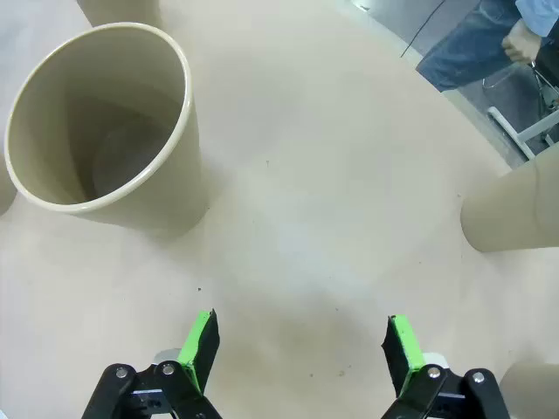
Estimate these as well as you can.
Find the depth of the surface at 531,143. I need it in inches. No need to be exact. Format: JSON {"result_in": 57}
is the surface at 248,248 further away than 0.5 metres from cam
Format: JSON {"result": false}
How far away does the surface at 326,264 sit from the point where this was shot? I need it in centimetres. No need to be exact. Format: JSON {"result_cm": 26}
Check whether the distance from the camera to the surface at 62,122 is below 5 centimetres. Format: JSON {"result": false}
